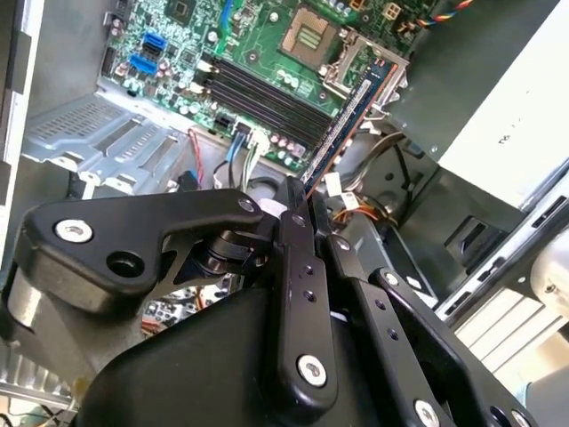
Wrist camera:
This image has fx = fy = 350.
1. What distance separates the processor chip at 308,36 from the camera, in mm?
315 mm
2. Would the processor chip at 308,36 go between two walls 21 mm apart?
Nope
